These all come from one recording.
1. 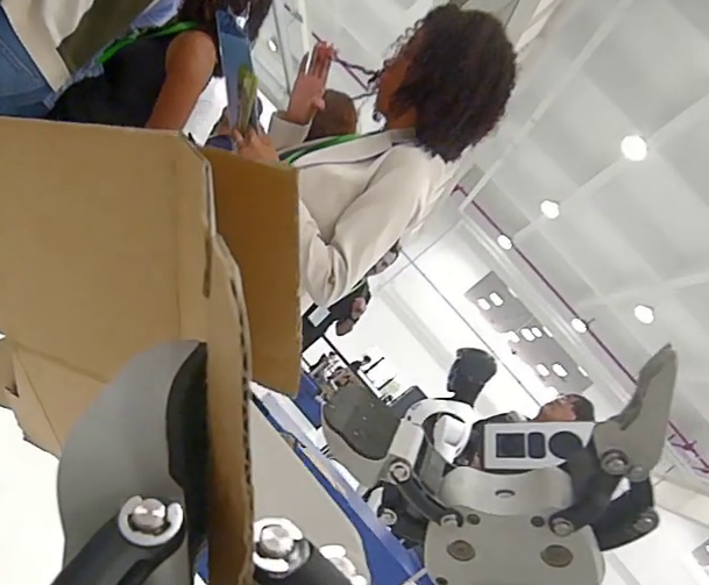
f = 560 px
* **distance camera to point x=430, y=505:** 25.6 centimeters.
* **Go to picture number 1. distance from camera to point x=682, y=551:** 637.7 centimeters.
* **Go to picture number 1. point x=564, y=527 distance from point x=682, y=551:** 751.3 centimeters.
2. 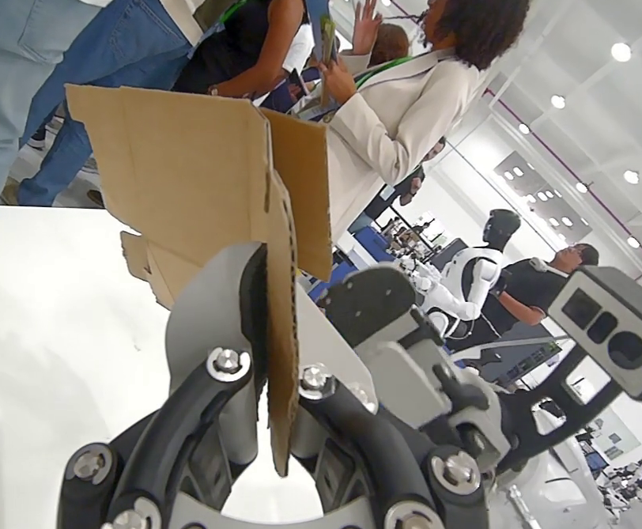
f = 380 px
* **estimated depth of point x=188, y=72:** 147.7 centimeters.
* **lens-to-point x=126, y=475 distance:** 6.0 centimeters.
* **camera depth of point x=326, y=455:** 8.2 centimeters.
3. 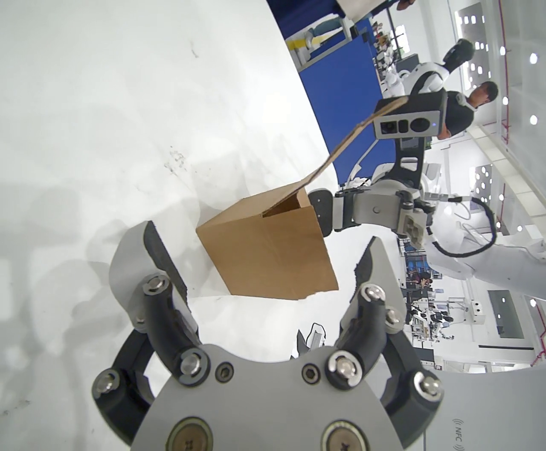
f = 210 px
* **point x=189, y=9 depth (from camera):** 21.5 centimeters.
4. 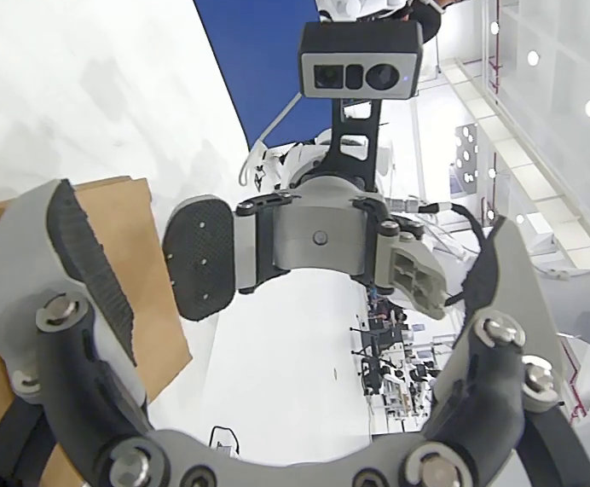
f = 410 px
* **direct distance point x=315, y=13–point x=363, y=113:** 82.4 centimeters.
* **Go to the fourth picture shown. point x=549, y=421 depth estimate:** 7.9 centimeters.
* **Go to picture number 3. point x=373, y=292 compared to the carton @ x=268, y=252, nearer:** Point x=373, y=292.
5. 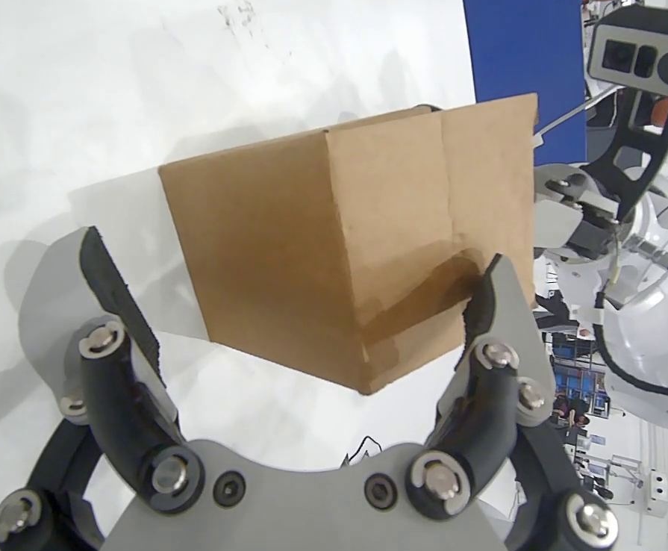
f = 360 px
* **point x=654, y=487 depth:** 483.7 centimeters.
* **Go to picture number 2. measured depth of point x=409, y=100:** 101.7 centimeters.
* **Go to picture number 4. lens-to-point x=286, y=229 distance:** 22.9 centimeters.
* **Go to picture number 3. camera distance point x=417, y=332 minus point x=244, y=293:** 430.3 centimeters.
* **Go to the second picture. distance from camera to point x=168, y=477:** 6.2 centimeters.
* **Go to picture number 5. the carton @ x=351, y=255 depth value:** 9.4 centimeters.
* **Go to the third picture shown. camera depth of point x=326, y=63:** 81.6 centimeters.
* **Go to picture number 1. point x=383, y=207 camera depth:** 110.6 centimeters.
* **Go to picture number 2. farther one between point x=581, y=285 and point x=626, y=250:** Point x=626, y=250.
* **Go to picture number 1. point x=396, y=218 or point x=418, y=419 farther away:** Point x=396, y=218.
